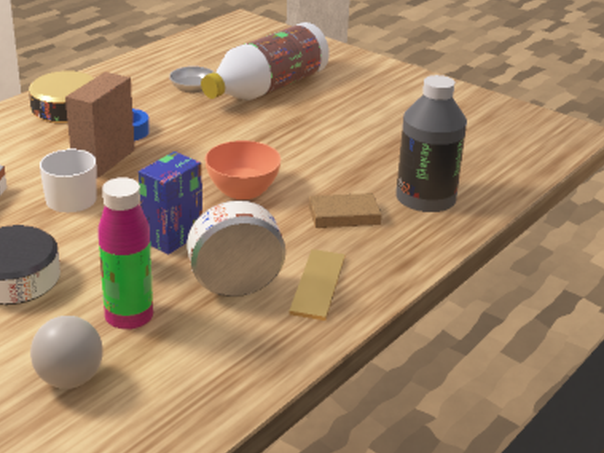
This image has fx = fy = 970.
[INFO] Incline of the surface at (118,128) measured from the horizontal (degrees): 90
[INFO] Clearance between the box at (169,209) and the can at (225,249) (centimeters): 4.7
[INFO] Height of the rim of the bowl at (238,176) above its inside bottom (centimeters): 2.8
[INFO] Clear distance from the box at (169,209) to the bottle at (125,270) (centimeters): 7.3
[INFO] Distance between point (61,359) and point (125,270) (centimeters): 9.9
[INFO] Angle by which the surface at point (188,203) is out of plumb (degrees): 0
